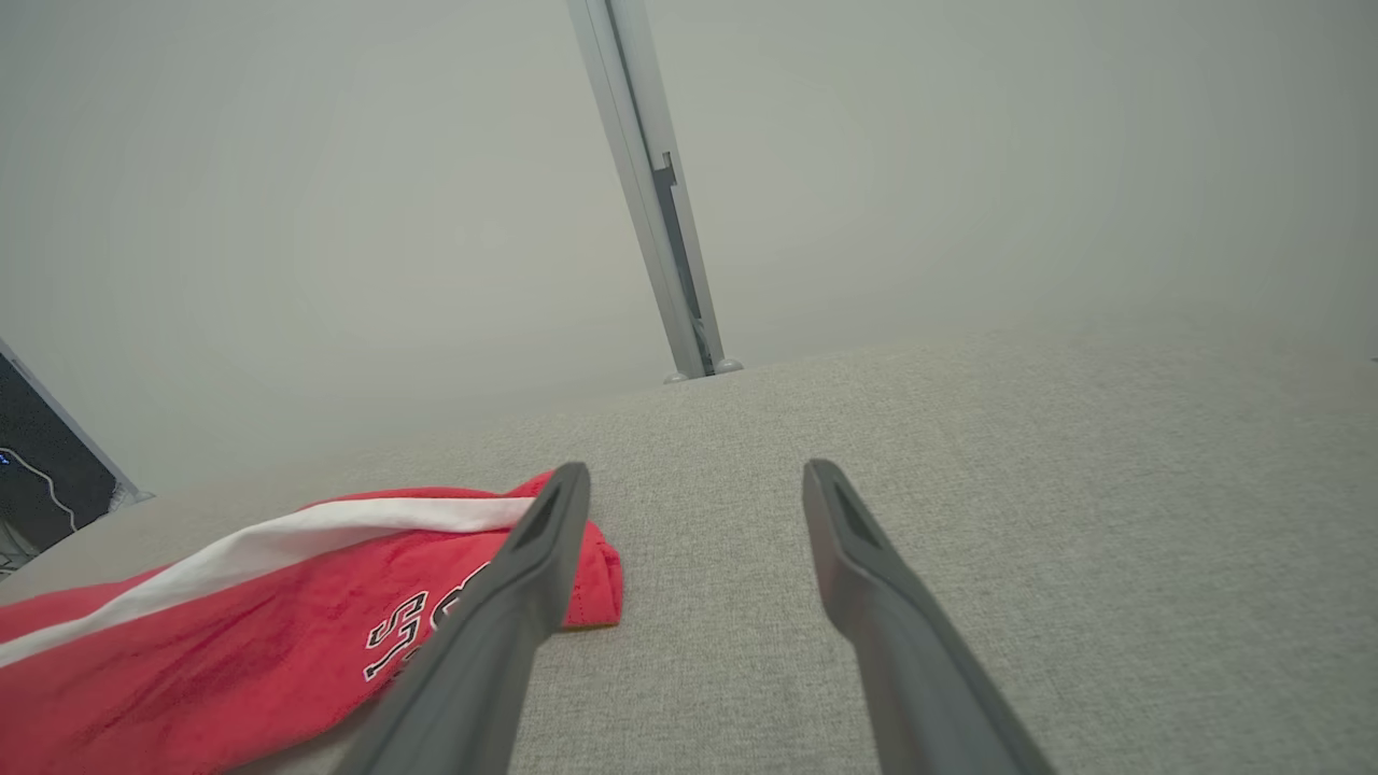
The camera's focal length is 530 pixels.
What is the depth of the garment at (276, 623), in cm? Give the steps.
True size ≈ 8.1 cm
Edge pixels: (245, 529), (314, 736)
Size in the image = √((314 − 245)² + (736 − 529)²) = 218 px
Depth = focal length × true size ÷ size in the image = 530 × 8.1 ÷ 218 = 19.7 cm
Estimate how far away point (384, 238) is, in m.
0.649
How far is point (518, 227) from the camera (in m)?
0.637
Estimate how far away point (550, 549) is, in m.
0.081
